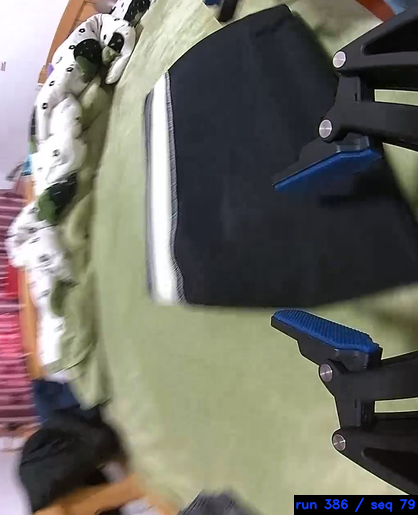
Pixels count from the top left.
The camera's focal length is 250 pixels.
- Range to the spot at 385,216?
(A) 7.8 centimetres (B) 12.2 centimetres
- (B) 12.2 centimetres
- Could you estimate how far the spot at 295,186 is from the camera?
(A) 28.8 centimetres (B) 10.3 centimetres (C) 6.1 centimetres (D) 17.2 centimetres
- (B) 10.3 centimetres
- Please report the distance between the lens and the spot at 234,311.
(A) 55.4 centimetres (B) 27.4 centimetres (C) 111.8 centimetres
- (B) 27.4 centimetres
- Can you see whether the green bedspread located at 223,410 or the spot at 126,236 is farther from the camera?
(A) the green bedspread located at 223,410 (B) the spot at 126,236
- (B) the spot at 126,236
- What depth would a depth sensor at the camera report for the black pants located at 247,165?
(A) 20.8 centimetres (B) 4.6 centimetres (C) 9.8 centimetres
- (A) 20.8 centimetres
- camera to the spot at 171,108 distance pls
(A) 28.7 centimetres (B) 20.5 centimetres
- (A) 28.7 centimetres
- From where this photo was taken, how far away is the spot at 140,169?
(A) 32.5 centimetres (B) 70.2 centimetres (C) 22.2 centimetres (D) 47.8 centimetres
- (D) 47.8 centimetres
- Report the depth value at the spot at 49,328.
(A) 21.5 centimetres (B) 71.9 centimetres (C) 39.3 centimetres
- (B) 71.9 centimetres
